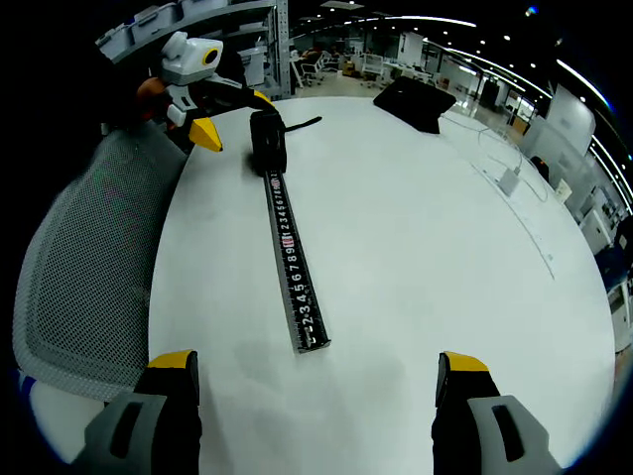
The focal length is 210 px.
The distance between the lens and the point at (x=286, y=96) is 95 cm.
In this image, the depth of the point at (x=336, y=416) is roughly 12 cm.
Between the point at (x=333, y=317) and the point at (x=464, y=204), the one more in the foreground is the point at (x=333, y=317).
Between the point at (x=177, y=123) and the point at (x=226, y=364), the one closer to the camera is the point at (x=226, y=364).
The point at (x=374, y=198) appears at a camera distance of 26 cm.
